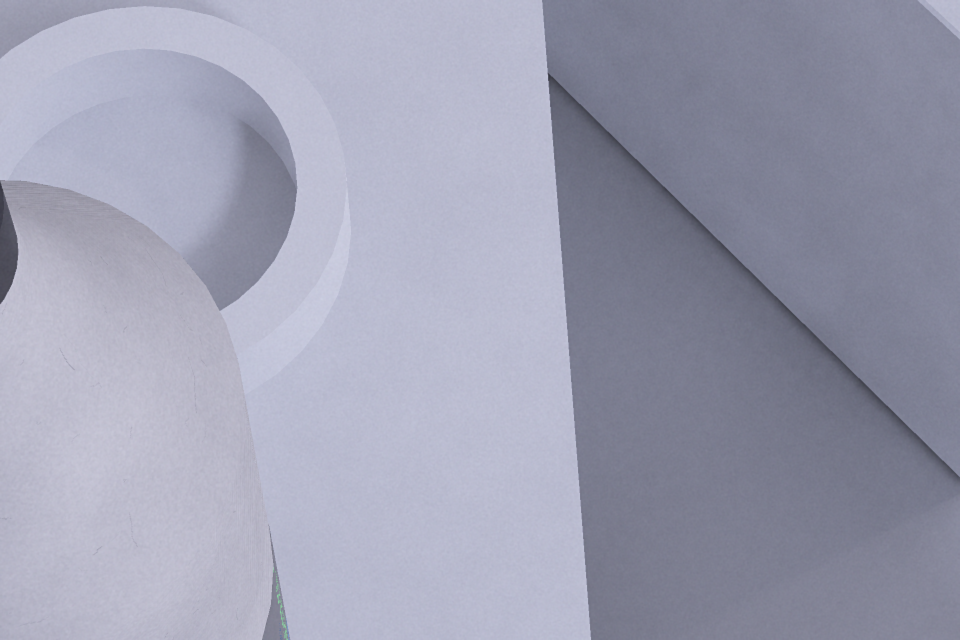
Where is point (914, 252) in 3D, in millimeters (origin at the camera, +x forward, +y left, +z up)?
(972, -123, 19)

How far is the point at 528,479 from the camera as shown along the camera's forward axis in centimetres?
81.3

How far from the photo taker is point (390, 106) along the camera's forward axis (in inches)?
33.61

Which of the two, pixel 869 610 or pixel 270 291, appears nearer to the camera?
pixel 270 291

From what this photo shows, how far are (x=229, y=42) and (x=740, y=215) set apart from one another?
0.884ft

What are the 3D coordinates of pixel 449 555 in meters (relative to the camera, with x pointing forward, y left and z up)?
(0.805, 0.007, -0.055)

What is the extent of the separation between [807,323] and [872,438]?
0.042 meters

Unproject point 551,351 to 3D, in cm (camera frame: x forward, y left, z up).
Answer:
(82.6, -1.7, -0.8)

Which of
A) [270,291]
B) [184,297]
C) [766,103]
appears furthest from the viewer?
[766,103]

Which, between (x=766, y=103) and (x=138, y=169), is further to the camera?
(x=766, y=103)

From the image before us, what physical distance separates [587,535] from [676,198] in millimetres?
117

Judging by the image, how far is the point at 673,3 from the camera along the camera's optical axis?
3.260 ft

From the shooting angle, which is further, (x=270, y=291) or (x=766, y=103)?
(x=766, y=103)

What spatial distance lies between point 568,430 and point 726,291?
0.277 m

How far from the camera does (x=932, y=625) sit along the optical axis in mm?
1040

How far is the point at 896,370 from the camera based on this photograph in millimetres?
1041

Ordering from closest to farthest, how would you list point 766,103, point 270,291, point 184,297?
point 184,297 → point 270,291 → point 766,103

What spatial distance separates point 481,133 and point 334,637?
0.135 metres

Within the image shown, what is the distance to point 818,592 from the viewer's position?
104.5 cm

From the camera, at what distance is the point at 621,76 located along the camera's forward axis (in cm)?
106.5

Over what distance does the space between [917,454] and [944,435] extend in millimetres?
21

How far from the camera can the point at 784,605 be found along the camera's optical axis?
1043 millimetres

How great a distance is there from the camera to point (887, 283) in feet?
3.288
